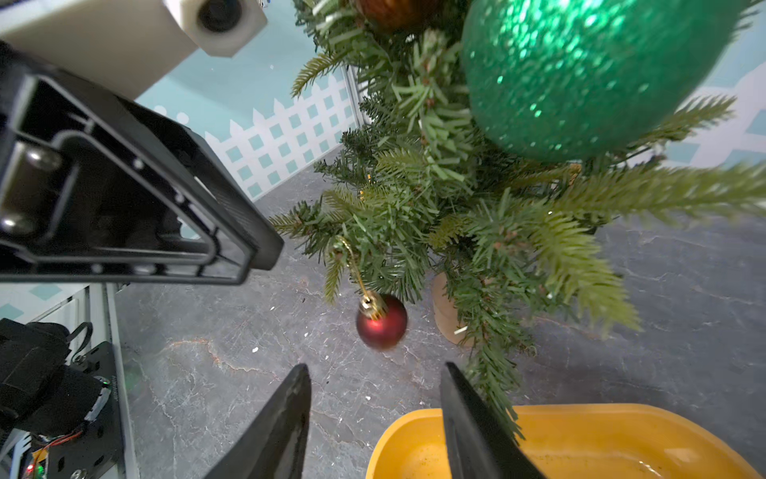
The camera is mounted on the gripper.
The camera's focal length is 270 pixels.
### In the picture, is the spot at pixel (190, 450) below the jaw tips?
yes

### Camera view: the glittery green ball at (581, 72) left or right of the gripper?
right

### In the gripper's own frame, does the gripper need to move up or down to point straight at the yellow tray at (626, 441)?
down

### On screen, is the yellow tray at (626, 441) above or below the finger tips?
below

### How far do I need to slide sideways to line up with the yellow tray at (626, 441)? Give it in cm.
19.9 cm to the right

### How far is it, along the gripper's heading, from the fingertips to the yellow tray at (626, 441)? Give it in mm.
61 mm

